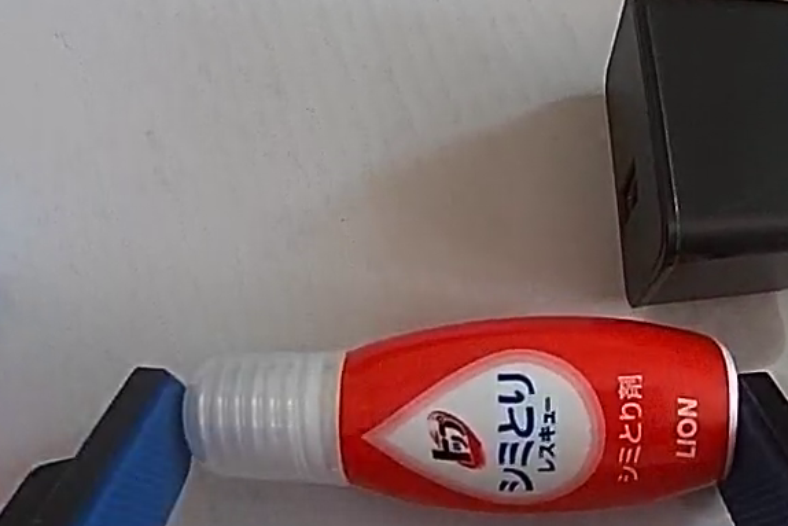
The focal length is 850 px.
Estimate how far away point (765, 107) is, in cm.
11.2
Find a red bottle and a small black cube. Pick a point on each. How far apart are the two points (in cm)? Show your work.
Red bottle: pixel (499, 415), depth ≈ 10.3 cm
Small black cube: pixel (781, 142), depth ≈ 11.0 cm
Offset in the image plane ≈ 5.2 cm
Depth offset = 11.0 - 10.3 = 0.7 cm
Distance = √(offset in the image plane² + depth offset²) = √(5.2² + 0.7²) = 5.2 cm
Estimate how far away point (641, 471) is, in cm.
10.3
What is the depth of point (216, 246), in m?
0.14
